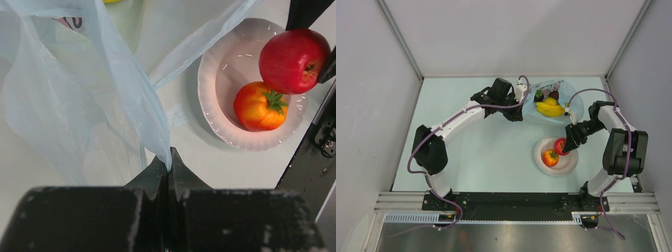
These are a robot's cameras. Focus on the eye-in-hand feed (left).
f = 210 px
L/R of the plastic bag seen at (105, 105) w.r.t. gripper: Left
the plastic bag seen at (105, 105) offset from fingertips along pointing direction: 133 mm
